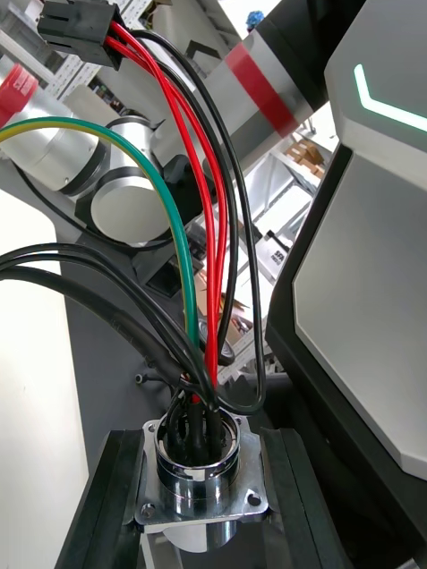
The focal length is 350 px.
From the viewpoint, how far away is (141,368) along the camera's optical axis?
1.95 m

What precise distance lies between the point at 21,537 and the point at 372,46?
18.73 inches

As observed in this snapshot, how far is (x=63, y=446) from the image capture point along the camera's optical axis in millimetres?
444

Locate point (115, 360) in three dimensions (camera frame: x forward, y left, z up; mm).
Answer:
(1815, 510, -397)

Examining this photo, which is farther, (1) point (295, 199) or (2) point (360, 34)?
(1) point (295, 199)

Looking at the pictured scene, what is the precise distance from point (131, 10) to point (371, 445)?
2.37m

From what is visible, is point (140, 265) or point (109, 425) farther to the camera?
point (140, 265)

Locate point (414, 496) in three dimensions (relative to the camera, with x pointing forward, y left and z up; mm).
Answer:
(138, -79, -83)

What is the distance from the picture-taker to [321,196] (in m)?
0.18

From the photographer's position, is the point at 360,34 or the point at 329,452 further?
the point at 329,452

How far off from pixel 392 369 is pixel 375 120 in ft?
0.35

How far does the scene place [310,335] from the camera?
0.18m

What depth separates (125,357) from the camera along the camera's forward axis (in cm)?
191.3

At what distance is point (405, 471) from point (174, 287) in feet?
9.70

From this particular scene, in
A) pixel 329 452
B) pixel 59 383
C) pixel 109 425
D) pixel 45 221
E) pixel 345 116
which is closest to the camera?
pixel 345 116

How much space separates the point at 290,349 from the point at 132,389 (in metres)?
1.70

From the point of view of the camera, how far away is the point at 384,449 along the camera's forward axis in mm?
148

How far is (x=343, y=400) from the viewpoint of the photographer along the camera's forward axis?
167 mm

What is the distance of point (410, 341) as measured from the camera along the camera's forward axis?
5.57 inches

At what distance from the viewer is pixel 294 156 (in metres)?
3.50

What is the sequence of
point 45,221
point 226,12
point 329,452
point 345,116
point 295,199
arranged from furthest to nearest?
point 295,199, point 226,12, point 45,221, point 329,452, point 345,116

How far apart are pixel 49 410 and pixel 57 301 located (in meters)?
0.24

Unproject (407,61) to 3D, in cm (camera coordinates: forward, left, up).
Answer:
(14.7, -8.2, 9.5)
